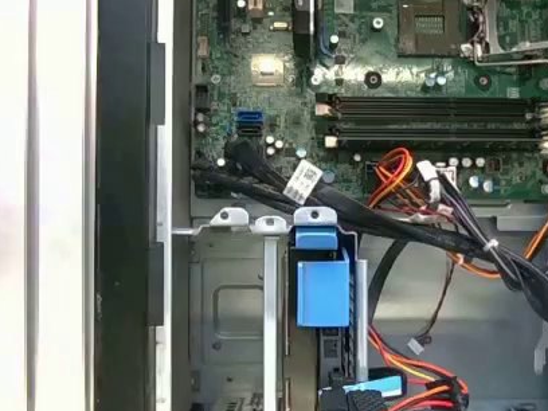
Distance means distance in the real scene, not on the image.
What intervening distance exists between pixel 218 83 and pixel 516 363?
0.928 feet

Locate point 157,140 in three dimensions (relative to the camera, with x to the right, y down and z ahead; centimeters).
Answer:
(-4.4, -2.5, 20.8)

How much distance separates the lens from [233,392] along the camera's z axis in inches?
14.40

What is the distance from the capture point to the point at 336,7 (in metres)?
0.360

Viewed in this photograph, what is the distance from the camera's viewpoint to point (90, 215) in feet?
1.256

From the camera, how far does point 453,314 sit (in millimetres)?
365

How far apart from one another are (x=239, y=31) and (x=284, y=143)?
8.1 centimetres

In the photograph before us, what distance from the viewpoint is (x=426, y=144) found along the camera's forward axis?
1.091ft

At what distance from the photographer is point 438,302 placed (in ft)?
1.201

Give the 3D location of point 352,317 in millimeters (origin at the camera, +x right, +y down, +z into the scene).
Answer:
(33, 47, 220)

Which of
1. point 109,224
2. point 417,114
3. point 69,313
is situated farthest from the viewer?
point 69,313

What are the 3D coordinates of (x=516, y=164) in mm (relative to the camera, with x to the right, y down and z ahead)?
(164, -28, 350)

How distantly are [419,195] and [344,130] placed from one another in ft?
0.231

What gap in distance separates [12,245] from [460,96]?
325 mm

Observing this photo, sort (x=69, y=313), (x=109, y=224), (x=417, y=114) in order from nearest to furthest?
(x=109, y=224) < (x=417, y=114) < (x=69, y=313)

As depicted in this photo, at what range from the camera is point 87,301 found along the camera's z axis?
380 mm

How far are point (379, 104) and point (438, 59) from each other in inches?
2.12

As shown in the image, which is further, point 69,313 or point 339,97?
point 69,313

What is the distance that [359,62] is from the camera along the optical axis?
35.7 cm

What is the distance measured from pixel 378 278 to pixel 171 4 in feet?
0.652

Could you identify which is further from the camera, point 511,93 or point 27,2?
point 27,2

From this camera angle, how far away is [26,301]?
381 millimetres

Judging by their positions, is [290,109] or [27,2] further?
[27,2]
